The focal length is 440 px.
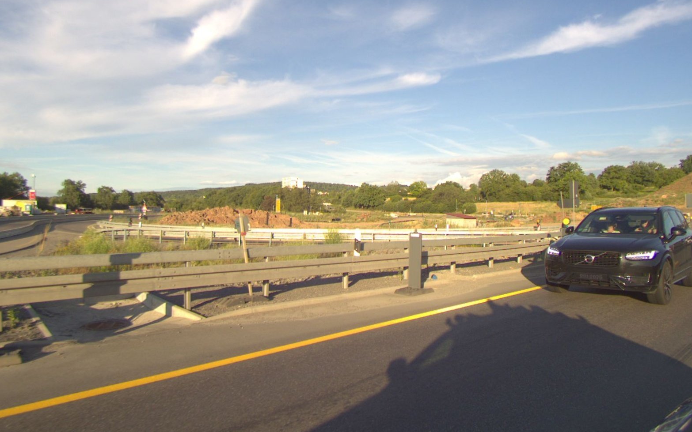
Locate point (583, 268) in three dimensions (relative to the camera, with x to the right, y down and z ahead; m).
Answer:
(4.48, 0.96, 8.70)

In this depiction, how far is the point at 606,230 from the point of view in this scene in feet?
31.0

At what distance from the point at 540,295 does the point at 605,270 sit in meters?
1.17

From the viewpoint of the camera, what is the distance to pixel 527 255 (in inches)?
676

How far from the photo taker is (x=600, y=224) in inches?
416

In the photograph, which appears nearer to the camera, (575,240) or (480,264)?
(575,240)

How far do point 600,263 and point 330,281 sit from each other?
516 centimetres

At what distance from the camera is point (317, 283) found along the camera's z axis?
373 inches

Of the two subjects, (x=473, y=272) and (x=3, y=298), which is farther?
(x=473, y=272)

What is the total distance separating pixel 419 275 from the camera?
10869 mm

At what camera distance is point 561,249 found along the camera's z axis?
896 centimetres

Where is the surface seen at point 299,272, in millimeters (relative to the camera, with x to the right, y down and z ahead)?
(-865, 982, 7979)

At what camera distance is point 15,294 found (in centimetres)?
500

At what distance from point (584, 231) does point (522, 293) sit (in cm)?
218

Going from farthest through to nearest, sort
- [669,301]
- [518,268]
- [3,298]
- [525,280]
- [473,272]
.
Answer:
[518,268] → [473,272] → [525,280] → [669,301] → [3,298]

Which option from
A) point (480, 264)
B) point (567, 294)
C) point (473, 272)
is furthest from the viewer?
point (480, 264)

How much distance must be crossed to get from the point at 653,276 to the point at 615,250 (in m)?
0.67

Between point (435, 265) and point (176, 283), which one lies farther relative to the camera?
point (435, 265)

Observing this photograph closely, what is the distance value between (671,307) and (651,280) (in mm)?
489

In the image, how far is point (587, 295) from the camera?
28.5 feet

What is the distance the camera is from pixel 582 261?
333 inches

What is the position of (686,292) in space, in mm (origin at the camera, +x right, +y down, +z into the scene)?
(6673, 1452, 9196)

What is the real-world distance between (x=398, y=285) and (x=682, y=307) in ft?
15.3
